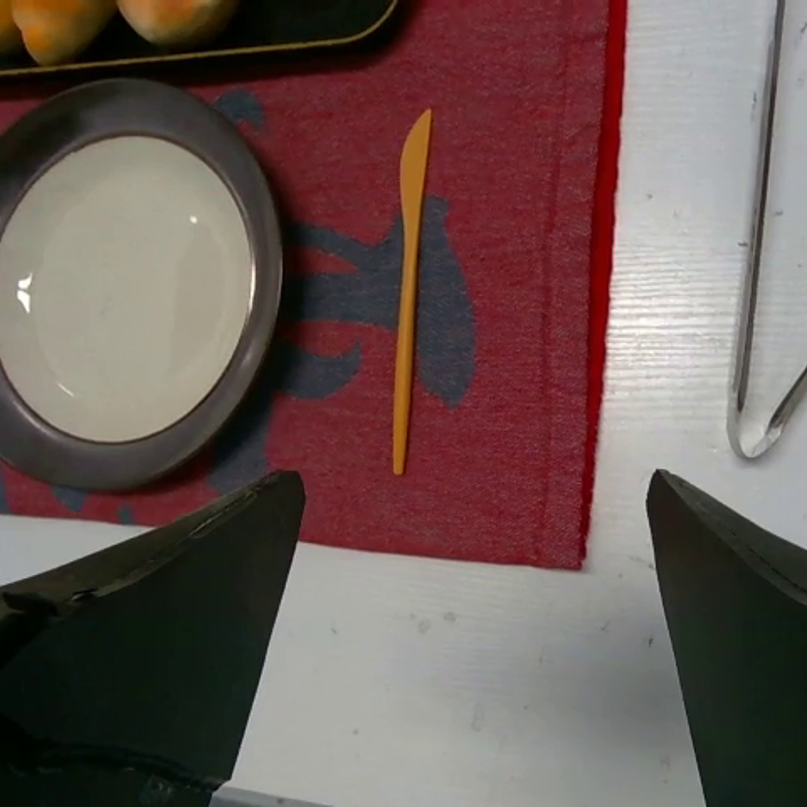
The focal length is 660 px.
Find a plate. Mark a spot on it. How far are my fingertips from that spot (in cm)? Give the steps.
Where the fingertips would meet: pixel (473, 487), depth ≈ 14.9 cm
Plate: pixel (121, 242), depth ≈ 37.3 cm
Forward = object depth - fingertip depth = 37.3 - 14.9 = 22.4 cm
Right of the fingertips ≈ -21.1 cm
Down from the fingertips ≈ -11.4 cm
Straight-line distance = √(forward² + right² + down²) = √(22.4² + (-21.1)² + (-11.4)²) = 32.8 cm
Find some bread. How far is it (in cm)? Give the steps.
Location: (170, 24)
Opposite edges: (130, 24), (224, 24)
Span in pixels = 224 - 130 = 94 px
True span ≈ 4.8 cm
Depth = focal length · true span / span in pixels = 660 · 4.8 / 94 = 33.7 cm
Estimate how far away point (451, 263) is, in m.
0.337
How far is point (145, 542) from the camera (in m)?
0.100
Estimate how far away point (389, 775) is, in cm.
33.9
